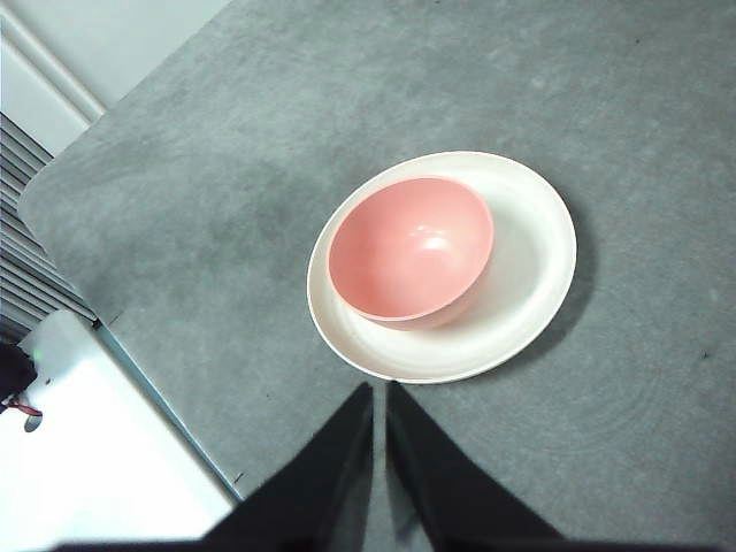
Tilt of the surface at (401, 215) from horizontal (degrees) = 62
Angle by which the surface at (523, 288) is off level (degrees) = 3
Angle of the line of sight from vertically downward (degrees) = 38
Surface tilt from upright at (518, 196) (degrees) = 66
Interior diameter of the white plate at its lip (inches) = 8
